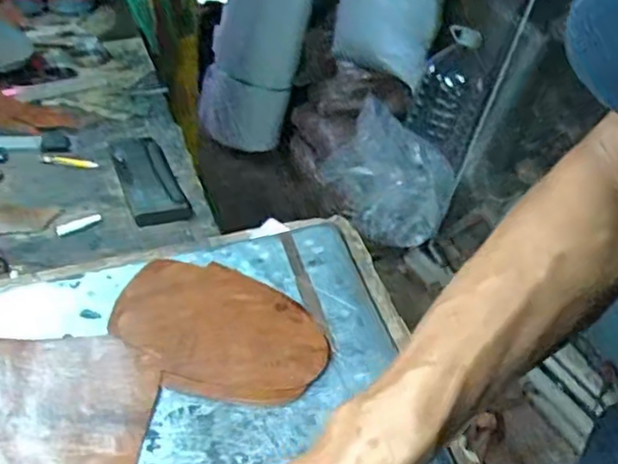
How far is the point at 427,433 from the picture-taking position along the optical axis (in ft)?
0.985

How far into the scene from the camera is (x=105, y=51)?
3.162 ft

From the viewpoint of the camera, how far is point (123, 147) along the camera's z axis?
0.733 meters

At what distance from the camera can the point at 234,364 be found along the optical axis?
47.1 centimetres

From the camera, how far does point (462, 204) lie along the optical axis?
1853 mm

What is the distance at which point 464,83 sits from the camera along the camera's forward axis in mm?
1748

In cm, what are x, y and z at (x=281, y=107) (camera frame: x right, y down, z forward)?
(-9.5, -43.3, 226.8)

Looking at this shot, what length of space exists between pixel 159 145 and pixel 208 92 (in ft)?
4.578

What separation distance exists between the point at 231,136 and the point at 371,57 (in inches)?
21.45

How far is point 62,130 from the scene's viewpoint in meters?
0.782

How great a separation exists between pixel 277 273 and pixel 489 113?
52.39 inches

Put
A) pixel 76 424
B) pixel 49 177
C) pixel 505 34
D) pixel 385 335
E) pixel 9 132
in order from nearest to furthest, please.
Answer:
pixel 76 424, pixel 385 335, pixel 49 177, pixel 9 132, pixel 505 34

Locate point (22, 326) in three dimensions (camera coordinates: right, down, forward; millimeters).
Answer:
(-214, 71, 501)

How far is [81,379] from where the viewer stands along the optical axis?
1.523 feet

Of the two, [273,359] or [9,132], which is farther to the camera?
[9,132]

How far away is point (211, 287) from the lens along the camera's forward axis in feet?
1.727

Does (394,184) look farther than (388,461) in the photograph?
Yes

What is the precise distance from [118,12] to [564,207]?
958 mm

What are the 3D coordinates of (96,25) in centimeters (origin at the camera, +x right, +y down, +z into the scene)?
(-35.5, -34.5, 110.9)

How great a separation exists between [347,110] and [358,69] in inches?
5.20

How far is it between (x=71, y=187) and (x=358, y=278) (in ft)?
1.057

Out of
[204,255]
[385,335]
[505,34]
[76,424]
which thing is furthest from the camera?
[505,34]
